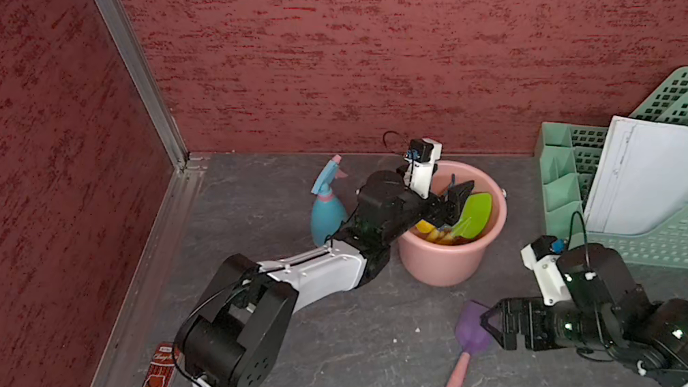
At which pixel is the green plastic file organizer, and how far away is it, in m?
(671, 185), 0.933 m
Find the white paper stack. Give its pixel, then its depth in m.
(640, 173), 0.925 m
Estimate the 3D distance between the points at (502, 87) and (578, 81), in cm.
16.9
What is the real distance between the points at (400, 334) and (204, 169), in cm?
65.8
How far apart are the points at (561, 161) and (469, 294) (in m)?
0.410
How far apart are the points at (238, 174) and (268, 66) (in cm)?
28.2
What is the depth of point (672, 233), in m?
0.956
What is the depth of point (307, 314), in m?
0.957
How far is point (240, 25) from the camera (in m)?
0.996
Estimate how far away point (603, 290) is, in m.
0.531
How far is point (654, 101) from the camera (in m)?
1.101
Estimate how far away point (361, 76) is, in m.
1.084
